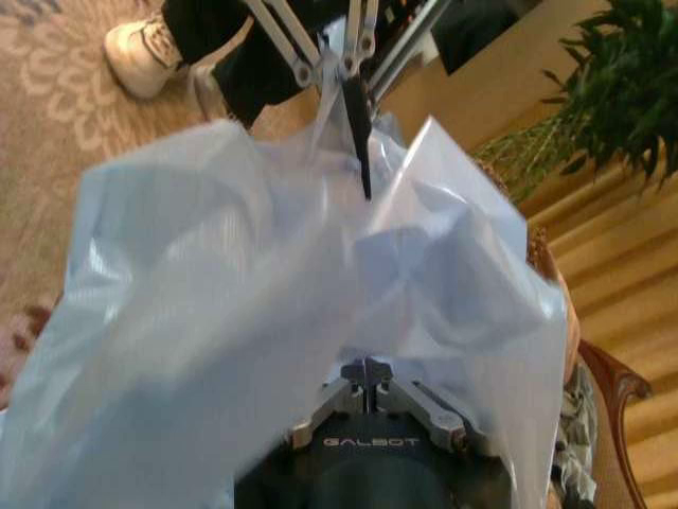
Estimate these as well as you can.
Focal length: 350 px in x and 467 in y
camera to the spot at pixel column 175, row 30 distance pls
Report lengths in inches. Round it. 27 in.
